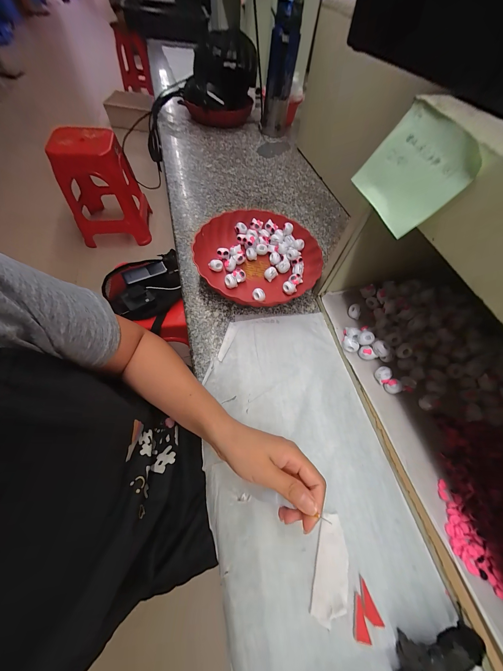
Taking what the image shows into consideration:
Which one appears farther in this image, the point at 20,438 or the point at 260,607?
the point at 260,607

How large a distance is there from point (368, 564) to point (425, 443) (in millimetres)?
167

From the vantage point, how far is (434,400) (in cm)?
32.4

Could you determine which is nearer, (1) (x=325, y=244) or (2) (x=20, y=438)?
(2) (x=20, y=438)

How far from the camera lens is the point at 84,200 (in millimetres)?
1656

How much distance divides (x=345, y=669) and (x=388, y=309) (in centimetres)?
43.8

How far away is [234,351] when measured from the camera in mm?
361

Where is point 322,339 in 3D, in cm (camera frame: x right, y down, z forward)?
(12.4, 0.7, 38.7)

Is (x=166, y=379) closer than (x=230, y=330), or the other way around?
(x=166, y=379)

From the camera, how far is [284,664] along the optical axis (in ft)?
0.70

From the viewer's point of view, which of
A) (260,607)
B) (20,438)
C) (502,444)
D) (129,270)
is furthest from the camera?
(129,270)

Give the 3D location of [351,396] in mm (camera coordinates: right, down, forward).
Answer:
(154, 94, 339)

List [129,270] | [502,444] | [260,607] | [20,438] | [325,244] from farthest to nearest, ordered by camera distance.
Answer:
[129,270]
[325,244]
[502,444]
[260,607]
[20,438]

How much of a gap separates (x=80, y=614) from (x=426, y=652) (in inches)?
12.20

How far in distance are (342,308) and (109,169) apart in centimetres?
172.0

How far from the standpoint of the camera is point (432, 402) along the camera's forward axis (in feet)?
1.06

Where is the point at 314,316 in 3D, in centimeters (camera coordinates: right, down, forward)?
(11.9, -3.5, 41.4)

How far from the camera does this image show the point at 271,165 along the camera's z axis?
0.71 meters

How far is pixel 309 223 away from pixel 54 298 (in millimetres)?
552

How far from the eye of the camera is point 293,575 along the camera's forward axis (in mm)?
243

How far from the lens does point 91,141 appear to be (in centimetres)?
120.9

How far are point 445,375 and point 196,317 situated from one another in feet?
1.37

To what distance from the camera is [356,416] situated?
32.4 cm
